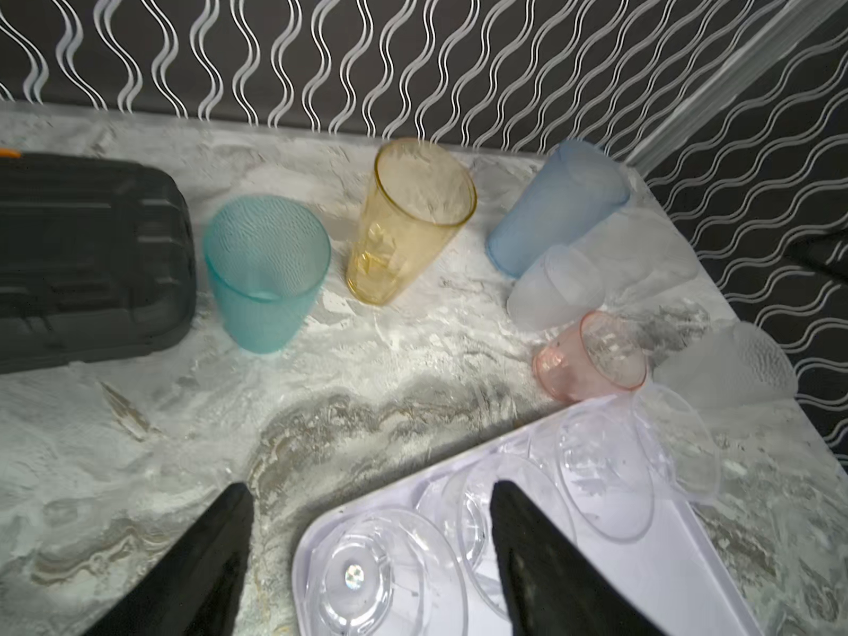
Prompt: Specify the displacement of the fingertips to the tray at (666,571), resolved along the gripper's left-right, up-down and forward-back axes. Round it.
Response: 27cm right; 27cm down; 12cm forward

Prompt: Specify the displacement of the fingertips to the black case at (34,255), resolved along the gripper's left-right, up-down and forward-back axes. Round it.
Response: 22cm left; 1cm up; 15cm forward

Prompt: Along the gripper's pointing direction, would the teal tumbler at (267,248) lie beyond a 10cm advance? Yes or no?
Response: Yes

